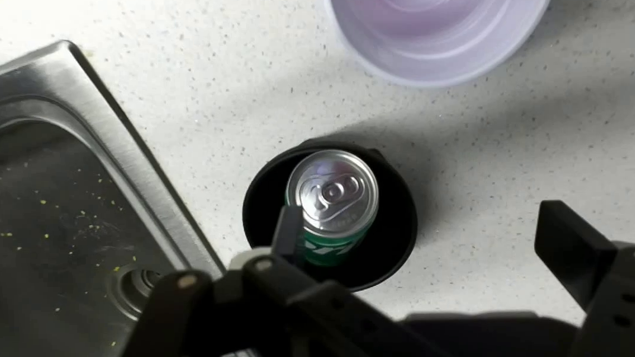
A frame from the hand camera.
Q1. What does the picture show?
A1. A silver-topped green can sits in a round black container near a pale purple bowl and a metal sink, with dark gripper parts at the bottom of the view.

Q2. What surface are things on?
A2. They are on a white speckled countertop.

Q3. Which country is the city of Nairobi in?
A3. Kenya

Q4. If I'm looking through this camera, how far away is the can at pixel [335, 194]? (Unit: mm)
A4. 278

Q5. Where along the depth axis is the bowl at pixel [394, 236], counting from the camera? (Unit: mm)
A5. 315

